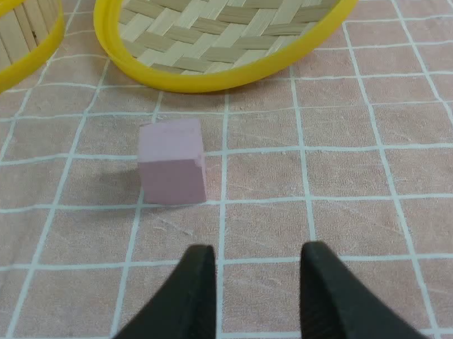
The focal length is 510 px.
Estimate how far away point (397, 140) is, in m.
0.31
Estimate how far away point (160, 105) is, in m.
0.35
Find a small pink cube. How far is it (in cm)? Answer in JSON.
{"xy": [171, 150], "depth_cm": 26.9}
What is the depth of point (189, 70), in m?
0.37
